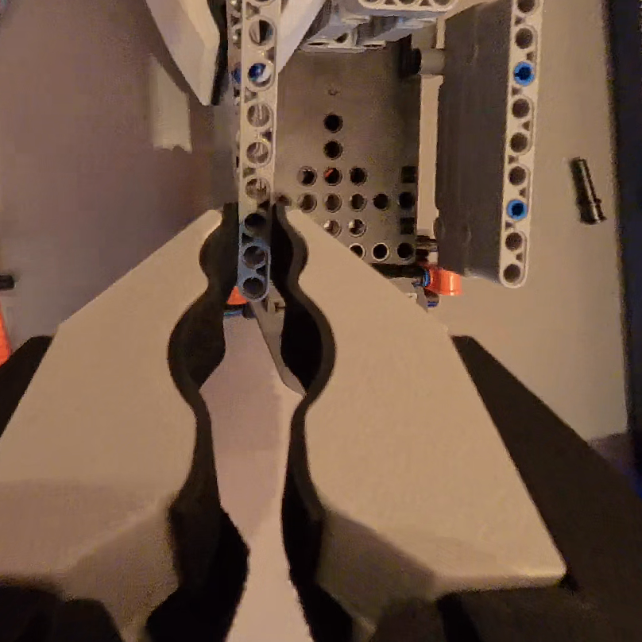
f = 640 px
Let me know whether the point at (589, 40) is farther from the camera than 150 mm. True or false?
true
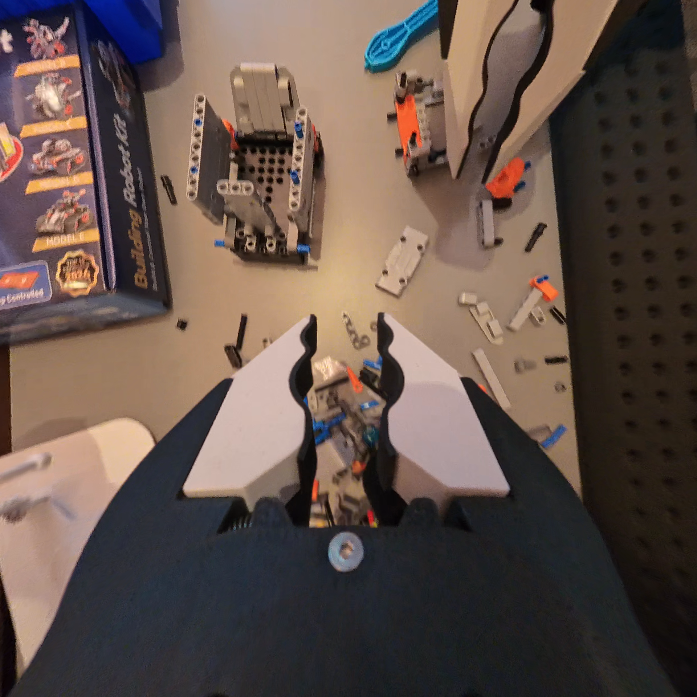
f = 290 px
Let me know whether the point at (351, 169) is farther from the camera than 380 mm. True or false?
false
